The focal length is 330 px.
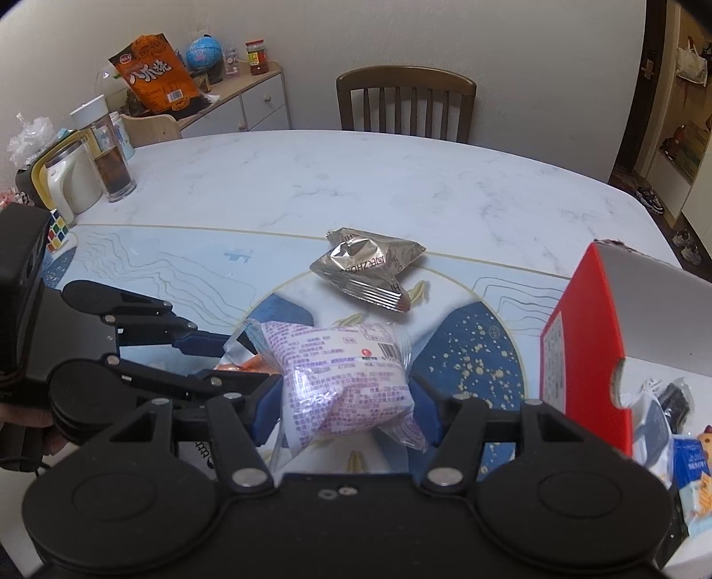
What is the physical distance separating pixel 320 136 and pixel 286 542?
604mm

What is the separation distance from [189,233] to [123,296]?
212mm

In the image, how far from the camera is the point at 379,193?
404 mm

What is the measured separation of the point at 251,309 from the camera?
0.297 metres

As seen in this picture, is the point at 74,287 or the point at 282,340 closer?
the point at 282,340

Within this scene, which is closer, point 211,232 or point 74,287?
point 74,287

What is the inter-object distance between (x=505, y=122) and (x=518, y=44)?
30.1cm

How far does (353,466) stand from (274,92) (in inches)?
47.15

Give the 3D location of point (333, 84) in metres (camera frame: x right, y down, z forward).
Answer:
(-0.054, -0.791, 1.003)

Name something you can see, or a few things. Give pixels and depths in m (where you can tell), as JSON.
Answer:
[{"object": "puzzle cube", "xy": [58, 231]}, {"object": "white jug", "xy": [71, 182]}, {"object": "wooden chair", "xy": [406, 77], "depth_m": 0.872}, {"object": "glass", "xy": [111, 169]}]

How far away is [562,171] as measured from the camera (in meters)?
0.447

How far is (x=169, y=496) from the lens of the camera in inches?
1.78

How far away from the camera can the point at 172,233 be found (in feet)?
1.273

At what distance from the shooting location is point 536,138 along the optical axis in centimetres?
93.8

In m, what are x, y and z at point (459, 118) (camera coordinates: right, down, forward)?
(0.370, -0.620, 0.938)

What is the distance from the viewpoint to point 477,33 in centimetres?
72.5

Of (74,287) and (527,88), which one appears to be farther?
(527,88)

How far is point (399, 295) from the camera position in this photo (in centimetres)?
25.7
